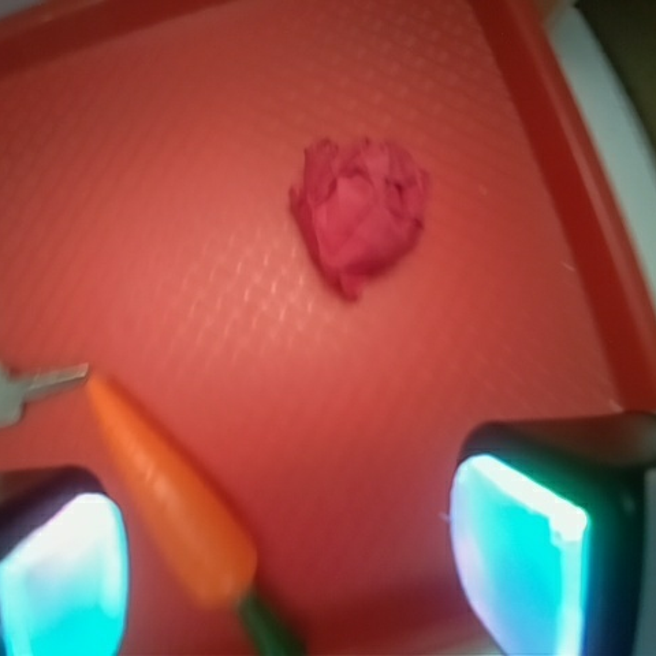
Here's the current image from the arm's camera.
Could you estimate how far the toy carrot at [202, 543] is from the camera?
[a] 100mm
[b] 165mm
[b] 165mm
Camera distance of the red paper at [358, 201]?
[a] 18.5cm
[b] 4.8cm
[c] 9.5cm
[a] 18.5cm
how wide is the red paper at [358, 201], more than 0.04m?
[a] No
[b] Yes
[b] Yes
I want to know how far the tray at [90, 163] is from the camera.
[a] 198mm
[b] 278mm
[a] 198mm
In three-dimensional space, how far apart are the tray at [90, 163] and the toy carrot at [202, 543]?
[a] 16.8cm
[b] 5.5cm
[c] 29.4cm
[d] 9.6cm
[a] 16.8cm
